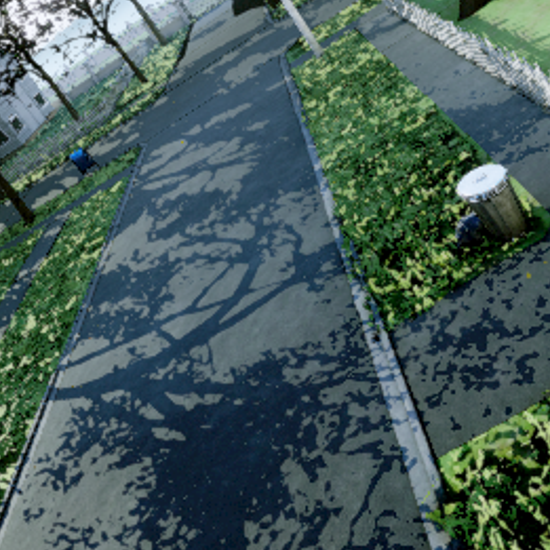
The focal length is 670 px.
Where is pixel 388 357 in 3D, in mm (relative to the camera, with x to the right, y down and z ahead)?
(1434, 955, 9332)

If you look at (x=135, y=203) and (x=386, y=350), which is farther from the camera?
(x=135, y=203)

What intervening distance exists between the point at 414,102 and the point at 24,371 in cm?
1079

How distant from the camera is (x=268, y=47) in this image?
29055 mm

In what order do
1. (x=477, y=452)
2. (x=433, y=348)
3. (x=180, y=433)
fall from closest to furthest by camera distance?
(x=477, y=452) < (x=433, y=348) < (x=180, y=433)

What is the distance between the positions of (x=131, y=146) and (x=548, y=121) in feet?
69.6

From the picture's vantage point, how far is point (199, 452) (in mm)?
10130

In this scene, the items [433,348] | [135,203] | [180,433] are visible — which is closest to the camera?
[433,348]

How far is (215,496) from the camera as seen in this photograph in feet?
30.4

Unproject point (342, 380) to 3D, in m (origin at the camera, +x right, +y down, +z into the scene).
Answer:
(0.85, 1.29, 9.57)

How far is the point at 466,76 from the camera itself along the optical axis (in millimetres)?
14314

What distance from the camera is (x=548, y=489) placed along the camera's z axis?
6.79m

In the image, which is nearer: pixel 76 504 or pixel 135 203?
pixel 76 504

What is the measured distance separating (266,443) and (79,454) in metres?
4.08

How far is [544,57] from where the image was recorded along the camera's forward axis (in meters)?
12.9

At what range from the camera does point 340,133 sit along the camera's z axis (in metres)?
16.2

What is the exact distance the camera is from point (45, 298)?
19118 mm

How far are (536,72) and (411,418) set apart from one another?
5904 mm

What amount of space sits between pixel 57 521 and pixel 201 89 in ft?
75.5

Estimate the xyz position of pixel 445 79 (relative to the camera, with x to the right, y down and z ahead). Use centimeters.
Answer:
(379, -443, 1486)

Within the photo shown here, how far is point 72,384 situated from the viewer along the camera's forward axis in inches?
555

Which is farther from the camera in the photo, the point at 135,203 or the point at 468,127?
the point at 135,203

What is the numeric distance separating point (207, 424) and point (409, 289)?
3541mm
